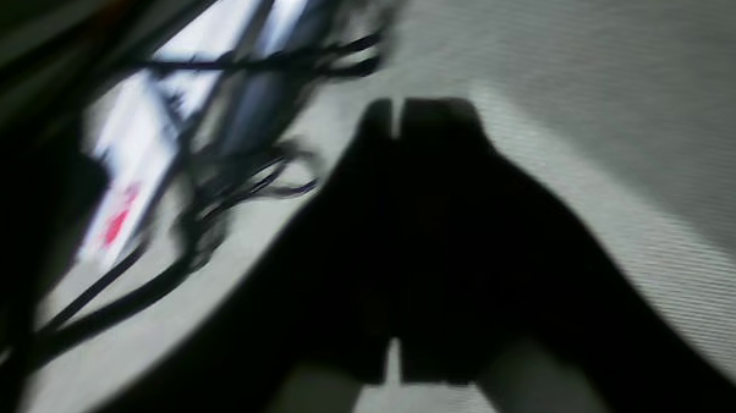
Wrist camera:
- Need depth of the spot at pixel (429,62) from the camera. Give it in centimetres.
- around 57.6 cm
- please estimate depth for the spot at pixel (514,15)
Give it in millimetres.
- around 549 mm
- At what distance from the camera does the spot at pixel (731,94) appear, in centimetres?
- around 55.7 cm
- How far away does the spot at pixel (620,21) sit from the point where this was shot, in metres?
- around 0.540 m
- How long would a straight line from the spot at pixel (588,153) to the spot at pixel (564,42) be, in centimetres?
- around 11.0 cm
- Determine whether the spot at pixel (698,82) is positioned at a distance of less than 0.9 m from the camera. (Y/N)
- Y
